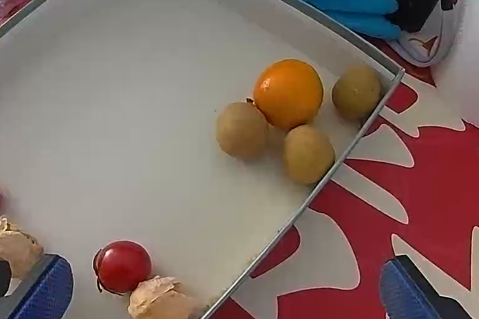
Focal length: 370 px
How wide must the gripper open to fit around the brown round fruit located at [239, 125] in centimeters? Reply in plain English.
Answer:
Around 2.5 cm across.
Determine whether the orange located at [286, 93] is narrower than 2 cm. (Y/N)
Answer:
N
